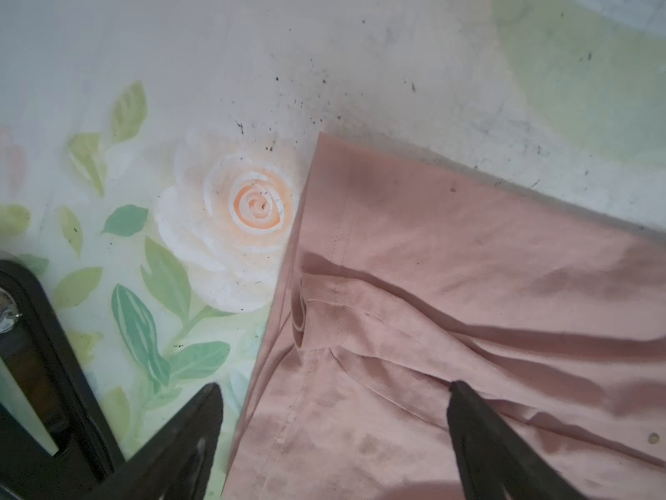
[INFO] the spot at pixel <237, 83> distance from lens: 14 centimeters
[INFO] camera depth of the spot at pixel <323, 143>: 15 centimeters
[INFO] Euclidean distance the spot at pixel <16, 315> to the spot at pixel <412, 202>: 23 centimeters
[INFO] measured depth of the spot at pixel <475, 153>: 14 centimeters
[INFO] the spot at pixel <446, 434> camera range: 18 centimeters
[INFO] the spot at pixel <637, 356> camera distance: 15 centimeters
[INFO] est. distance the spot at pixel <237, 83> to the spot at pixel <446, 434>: 23 centimeters
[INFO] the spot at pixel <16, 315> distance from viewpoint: 16 centimeters
